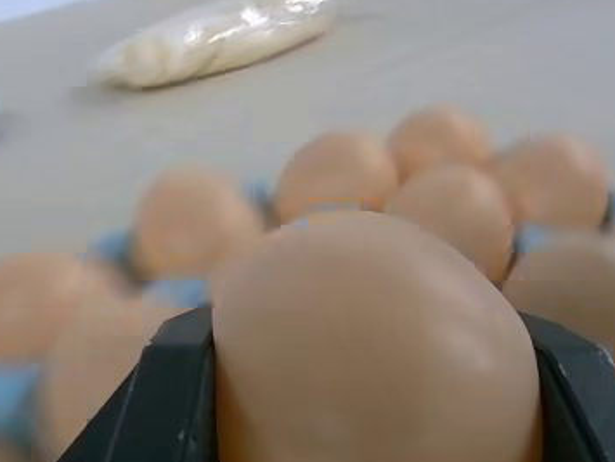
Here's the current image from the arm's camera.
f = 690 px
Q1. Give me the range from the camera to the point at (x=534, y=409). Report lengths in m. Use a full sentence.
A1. Seen from the camera, the point at (x=534, y=409) lies at a depth of 0.072 meters.

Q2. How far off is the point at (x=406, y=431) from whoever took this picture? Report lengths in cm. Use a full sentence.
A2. Measured from the camera, the point at (x=406, y=431) is 6.8 centimeters away.

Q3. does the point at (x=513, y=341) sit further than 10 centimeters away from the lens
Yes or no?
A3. no

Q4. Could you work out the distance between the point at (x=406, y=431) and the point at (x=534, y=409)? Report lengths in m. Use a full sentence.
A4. The Euclidean distance from the point at (x=406, y=431) to the point at (x=534, y=409) measures 0.015 meters.

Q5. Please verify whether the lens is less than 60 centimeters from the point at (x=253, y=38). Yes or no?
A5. yes

